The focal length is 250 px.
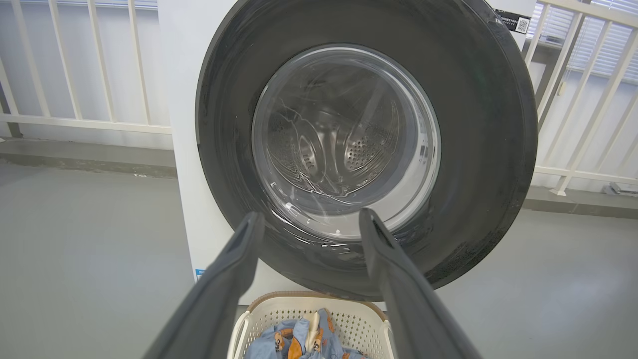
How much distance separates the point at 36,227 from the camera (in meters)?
0.818

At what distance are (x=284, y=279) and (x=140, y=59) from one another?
1.138 metres

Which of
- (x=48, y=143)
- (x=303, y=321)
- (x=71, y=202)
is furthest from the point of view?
(x=48, y=143)

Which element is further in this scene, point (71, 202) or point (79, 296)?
point (71, 202)

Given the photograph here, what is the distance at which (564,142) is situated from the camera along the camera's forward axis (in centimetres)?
121.4

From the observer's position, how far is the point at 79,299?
1.943 ft

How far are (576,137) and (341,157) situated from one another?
1.485 meters

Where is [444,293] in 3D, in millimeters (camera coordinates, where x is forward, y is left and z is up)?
(710, -378, -347)

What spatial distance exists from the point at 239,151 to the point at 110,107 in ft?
3.773

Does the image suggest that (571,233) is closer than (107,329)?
No

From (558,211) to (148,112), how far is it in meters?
2.139

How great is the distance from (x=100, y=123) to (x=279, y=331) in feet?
4.350

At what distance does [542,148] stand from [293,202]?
1452mm

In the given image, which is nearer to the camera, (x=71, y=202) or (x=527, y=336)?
(x=527, y=336)

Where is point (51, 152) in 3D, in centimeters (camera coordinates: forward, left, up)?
(120.2, 133.1, 10.9)

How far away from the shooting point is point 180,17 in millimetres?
351

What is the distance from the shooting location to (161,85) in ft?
3.625

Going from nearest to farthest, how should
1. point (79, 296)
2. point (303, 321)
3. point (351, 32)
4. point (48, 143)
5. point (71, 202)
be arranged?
point (351, 32) < point (303, 321) < point (79, 296) < point (71, 202) < point (48, 143)

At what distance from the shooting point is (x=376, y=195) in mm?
491

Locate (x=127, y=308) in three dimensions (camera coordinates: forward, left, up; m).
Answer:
(0.588, 0.454, -0.328)

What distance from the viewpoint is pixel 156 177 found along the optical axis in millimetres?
1230

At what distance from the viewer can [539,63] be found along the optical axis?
102.6 cm

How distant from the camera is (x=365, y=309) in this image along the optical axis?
0.509 metres
